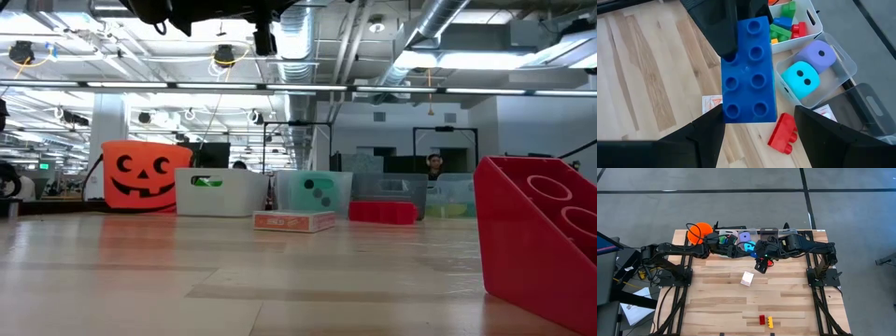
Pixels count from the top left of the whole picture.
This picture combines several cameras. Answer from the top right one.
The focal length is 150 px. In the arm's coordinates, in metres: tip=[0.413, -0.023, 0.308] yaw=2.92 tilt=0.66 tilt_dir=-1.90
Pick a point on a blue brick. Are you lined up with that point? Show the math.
Blue brick: pixel (749, 70)
Going straight down, the gripper lands at: (761, 110)
Offset right in the picture ~ -0.011 m
Offset up in the picture ~ 0.020 m
Picture right, in the arm's axes = (cos(yaw), sin(yaw)) = (cos(2.92), sin(2.92)) = (-0.976, 0.220)
Picture up, in the arm's axes = (-sin(yaw), cos(yaw)) = (-0.220, -0.976)
Move = offset right * picture right + offset up * picture up = -0.011 * (-0.976, 0.220) + 0.020 * (-0.220, -0.976) = (0.006, -0.022) m
Goal = tip + move = (0.413, -0.023) + (0.006, -0.022) = (0.419, -0.045) m
Distance to move = sqrt(0.006**2 + (-0.022)**2) = 0.023 m
Lined up (within 0.02 m)? 0.023 >= 0.02, so no
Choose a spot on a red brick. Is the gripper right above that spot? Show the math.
Red brick: pixel (784, 133)
Going straight down, the gripper lands at: (761, 110)
Offset right in the picture ~ 0.110 m
Offset up in the picture ~ -0.018 m
Picture right, in the arm's axes = (cos(yaw), sin(yaw)) = (cos(2.92), sin(2.92)) = (-0.976, 0.220)
Picture up, in the arm's axes = (-sin(yaw), cos(yaw)) = (-0.220, -0.976)
Move = offset right * picture right + offset up * picture up = 0.110 * (-0.976, 0.220) + (-0.018) * (-0.220, -0.976) = (-0.103, 0.042) m
Goal = tip + move = (0.413, -0.023) + (-0.103, 0.042) = (0.310, 0.019) m
Distance to move = sqrt((-0.103)**2 + 0.042**2) = 0.111 m
Lined up (within 0.02 m)? 0.111 >= 0.02, so no
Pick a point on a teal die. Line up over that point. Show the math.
Teal die: pixel (800, 79)
Going straight down, the gripper lands at: (761, 110)
Offset right in the picture ~ 0.141 m
Offset up in the picture ~ 0.108 m
Picture right, in the arm's axes = (cos(yaw), sin(yaw)) = (cos(2.92), sin(2.92)) = (-0.976, 0.220)
Picture up, in the arm's axes = (-sin(yaw), cos(yaw)) = (-0.220, -0.976)
Move = offset right * picture right + offset up * picture up = 0.141 * (-0.976, 0.220) + 0.108 * (-0.220, -0.976) = (-0.161, -0.074) m
Goal = tip + move = (0.413, -0.023) + (-0.161, -0.074) = (0.252, -0.097) m
Distance to move = sqrt((-0.161)**2 + (-0.074)**2) = 0.177 m
Lined up before moving (within 0.02 m)? 0.177 >= 0.02, so no
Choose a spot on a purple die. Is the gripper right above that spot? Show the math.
Purple die: pixel (816, 53)
Going straight down, the gripper lands at: (761, 110)
Offset right in the picture ~ 0.190 m
Offset up in the picture ~ 0.178 m
Picture right, in the arm's axes = (cos(yaw), sin(yaw)) = (cos(2.92), sin(2.92)) = (-0.976, 0.220)
Picture up, in the arm's axes = (-sin(yaw), cos(yaw)) = (-0.220, -0.976)
Move = offset right * picture right + offset up * picture up = 0.190 * (-0.976, 0.220) + 0.178 * (-0.220, -0.976) = (-0.225, -0.132) m
Goal = tip + move = (0.413, -0.023) + (-0.225, -0.132) = (0.188, -0.155) m
Distance to move = sqrt((-0.225)**2 + (-0.132)**2) = 0.261 m
Lined up (within 0.02 m)? 0.261 >= 0.02, so no
